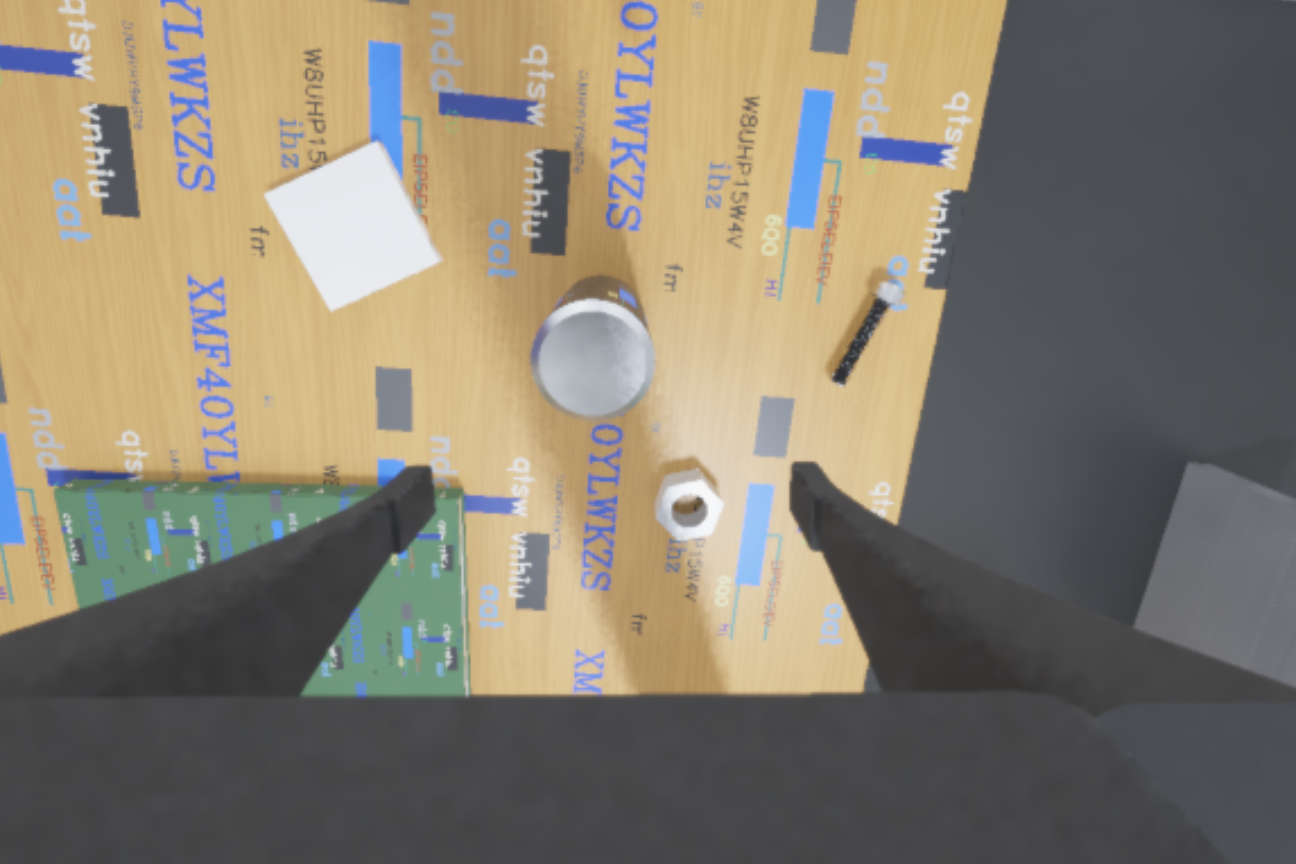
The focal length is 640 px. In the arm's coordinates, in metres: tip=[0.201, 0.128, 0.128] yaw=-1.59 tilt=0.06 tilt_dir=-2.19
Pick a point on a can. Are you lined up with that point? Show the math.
Can: pixel (593, 351)
Spot straight below the gripper: (614, 369)
Offset right in the picture ~ -0.008 m
Offset up in the picture ~ 0.008 m
Picture right, in the arm's axes = (cos(yaw), sin(yaw)) = (cos(-1.59), sin(-1.59)) = (-0.019, -1.000)
Picture up, in the arm's axes = (-sin(yaw), cos(yaw)) = (1.000, -0.019)
Move = offset right * picture right + offset up * picture up = -0.008 * (-0.019, -1.000) + 0.008 * (1.000, -0.019) = (0.008, 0.008) m
Goal = tip + move = (0.201, 0.128) + (0.008, 0.008) = (0.209, 0.136) m
Distance to move = sqrt(0.008**2 + 0.008**2) = 0.011 m
Lined up (within 0.02 m)? 0.011 < 0.02, so yes
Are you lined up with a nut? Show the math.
Nut: pixel (695, 519)
Spot straight below the gripper: (614, 369)
Offset right in the picture ~ 0.050 m
Offset up in the picture ~ -0.131 m
Picture right, in the arm's axes = (cos(yaw), sin(yaw)) = (cos(-1.59), sin(-1.59)) = (-0.019, -1.000)
Picture up, in the arm's axes = (-sin(yaw), cos(yaw)) = (1.000, -0.019)
Move = offset right * picture right + offset up * picture up = 0.050 * (-0.019, -1.000) + (-0.131) * (1.000, -0.019) = (-0.132, -0.048) m
Goal = tip + move = (0.201, 0.128) + (-0.132, -0.048) = (0.069, 0.080) m
Distance to move = sqrt((-0.132)**2 + (-0.048)**2) = 0.140 m
Lined up (within 0.02 m)? 0.140 >= 0.02, so no
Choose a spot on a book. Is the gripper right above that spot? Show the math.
Book: pixel (234, 516)
Spot straight below the gripper: (614, 369)
Offset right in the picture ~ -0.243 m
Offset up in the picture ~ -0.116 m
Picture right, in the arm's axes = (cos(yaw), sin(yaw)) = (cos(-1.59), sin(-1.59)) = (-0.019, -1.000)
Picture up, in the arm's axes = (-sin(yaw), cos(yaw)) = (1.000, -0.019)
Move = offset right * picture right + offset up * picture up = -0.243 * (-0.019, -1.000) + (-0.116) * (1.000, -0.019) = (-0.111, 0.245) m
Goal = tip + move = (0.201, 0.128) + (-0.111, 0.245) = (0.090, 0.373) m
Distance to move = sqrt((-0.111)**2 + 0.245**2) = 0.269 m
Lined up (within 0.02 m)? 0.269 >= 0.02, so no
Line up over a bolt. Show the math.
Bolt: pixel (869, 326)
Spot straight below the gripper: (614, 369)
Offset right in the picture ~ 0.156 m
Offset up in the picture ~ -0.004 m
Picture right, in the arm's axes = (cos(yaw), sin(yaw)) = (cos(-1.59), sin(-1.59)) = (-0.019, -1.000)
Picture up, in the arm's axes = (-sin(yaw), cos(yaw)) = (1.000, -0.019)
Move = offset right * picture right + offset up * picture up = 0.156 * (-0.019, -1.000) + (-0.004) * (1.000, -0.019) = (-0.007, -0.156) m
Goal = tip + move = (0.201, 0.128) + (-0.007, -0.156) = (0.194, -0.028) m
Distance to move = sqrt((-0.007)**2 + (-0.156)**2) = 0.156 m
Lined up before the move (within 0.02 m)? 0.156 >= 0.02, so no
